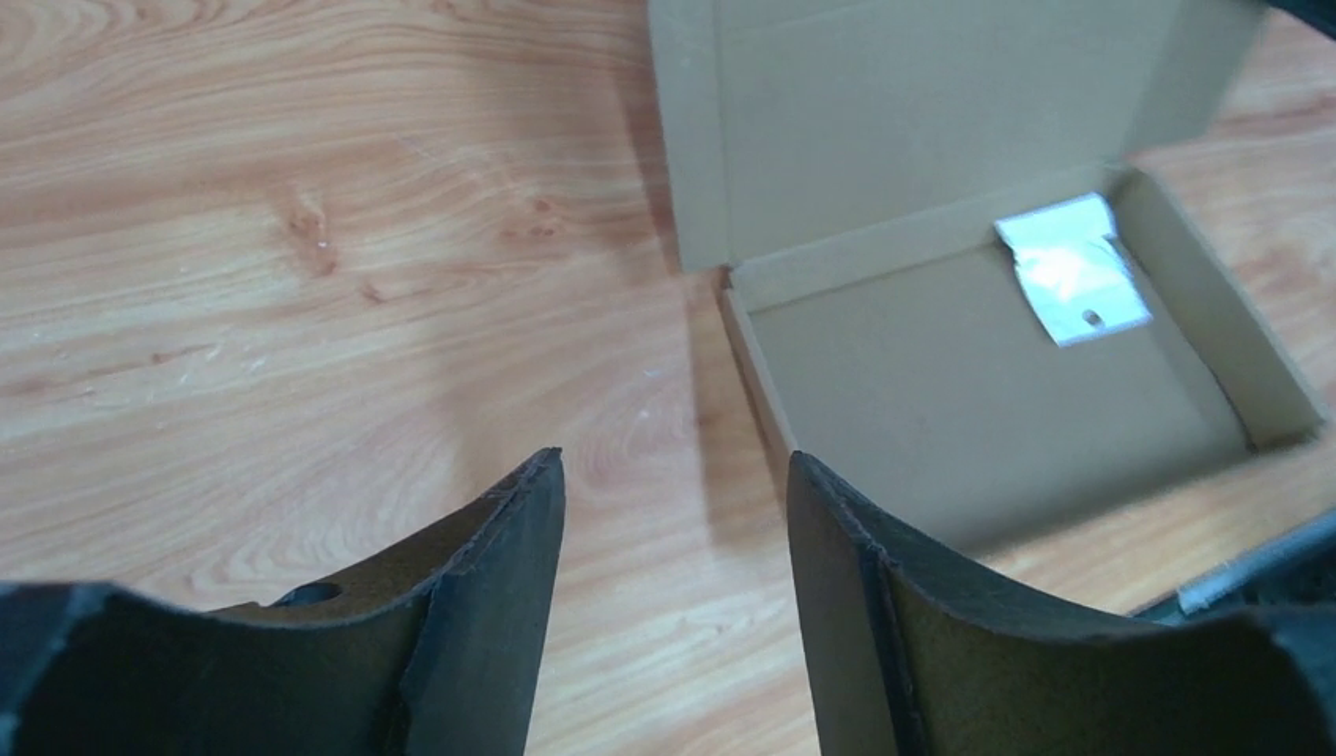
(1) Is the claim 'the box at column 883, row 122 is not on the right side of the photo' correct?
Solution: No
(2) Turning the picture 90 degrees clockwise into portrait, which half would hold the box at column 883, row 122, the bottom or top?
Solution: Bottom
